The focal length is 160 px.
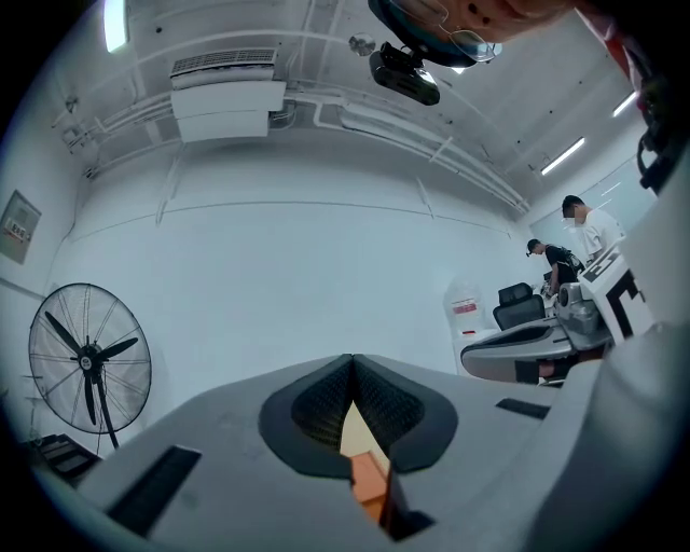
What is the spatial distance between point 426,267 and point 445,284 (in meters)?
0.255

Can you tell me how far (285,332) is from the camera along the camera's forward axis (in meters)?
0.858

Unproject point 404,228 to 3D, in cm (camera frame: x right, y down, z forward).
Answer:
(52.1, -43.8, 142.5)

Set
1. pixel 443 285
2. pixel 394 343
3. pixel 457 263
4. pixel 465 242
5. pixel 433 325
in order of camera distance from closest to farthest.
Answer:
pixel 394 343 → pixel 433 325 → pixel 443 285 → pixel 457 263 → pixel 465 242

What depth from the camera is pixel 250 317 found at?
0.825 m

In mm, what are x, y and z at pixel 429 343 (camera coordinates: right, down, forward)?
(618, 517, 1112)

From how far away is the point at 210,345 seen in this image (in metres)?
0.701

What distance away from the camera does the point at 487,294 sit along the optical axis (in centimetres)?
155.3

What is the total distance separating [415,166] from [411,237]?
140.7cm

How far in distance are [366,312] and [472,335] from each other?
2.852ft

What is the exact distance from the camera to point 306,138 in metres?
1.511

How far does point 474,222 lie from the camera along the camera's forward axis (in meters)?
2.000

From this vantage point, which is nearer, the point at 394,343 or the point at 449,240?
the point at 394,343

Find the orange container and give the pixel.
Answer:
[372, 482]

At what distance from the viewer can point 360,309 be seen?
3.410 ft

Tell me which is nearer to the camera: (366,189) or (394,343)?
(394,343)

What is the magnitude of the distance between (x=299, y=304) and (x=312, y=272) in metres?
0.221

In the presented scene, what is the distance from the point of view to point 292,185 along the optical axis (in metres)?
1.211
